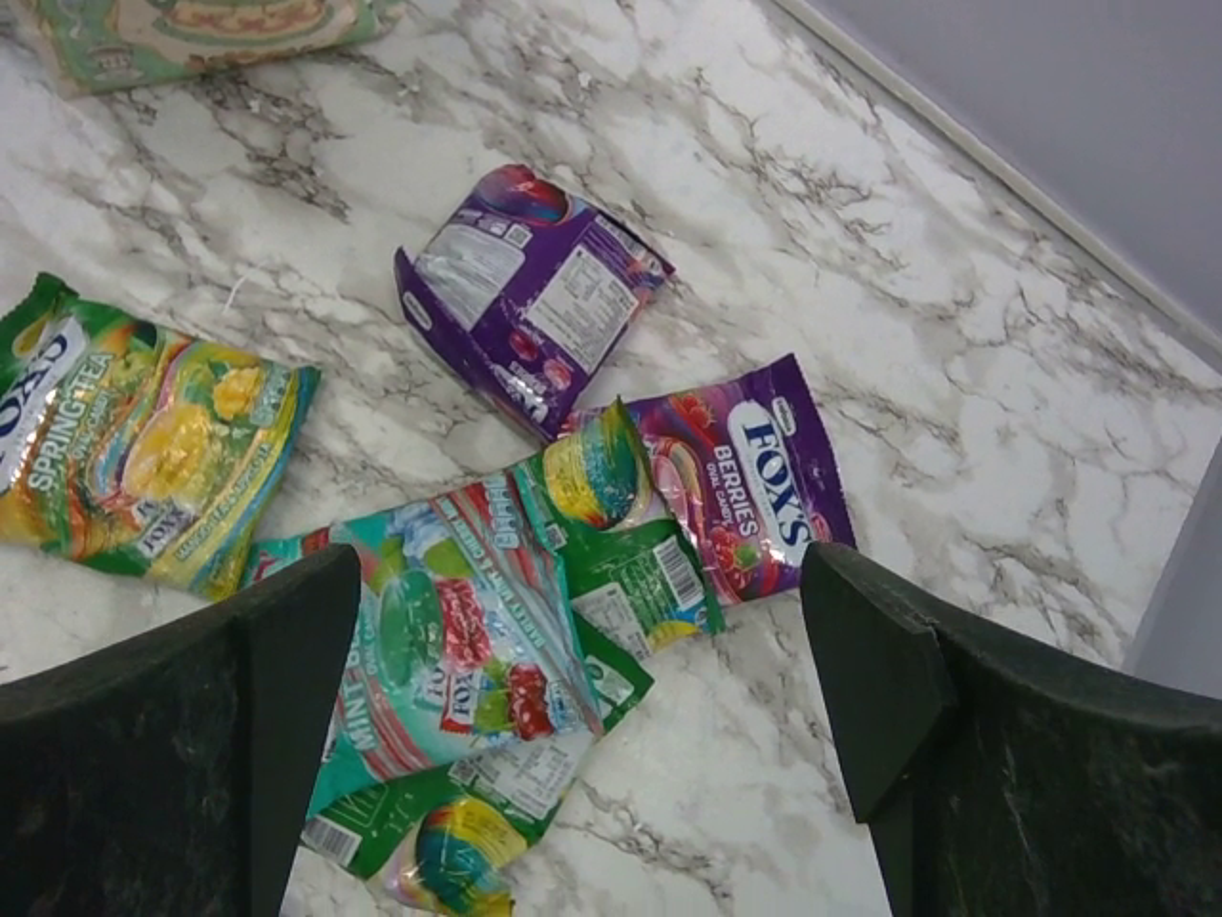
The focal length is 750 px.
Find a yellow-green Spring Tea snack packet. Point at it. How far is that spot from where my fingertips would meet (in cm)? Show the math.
Where the fingertips would meet: pixel (580, 554), depth ≈ 14.9 cm
Yellow-green Spring Tea snack packet: pixel (146, 434), depth ≈ 36.3 cm
Forward = object depth - fingertip depth = 36.3 - 14.9 = 21.4 cm
Right of the fingertips ≈ -22.1 cm
Down from the fingertips ≈ -3.2 cm
Distance = √(forward² + right² + down²) = √(21.4² + (-22.1)² + (-3.2)²) = 30.9 cm
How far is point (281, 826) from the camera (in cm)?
11.1
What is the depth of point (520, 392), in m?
0.410
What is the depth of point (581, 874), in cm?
38.7
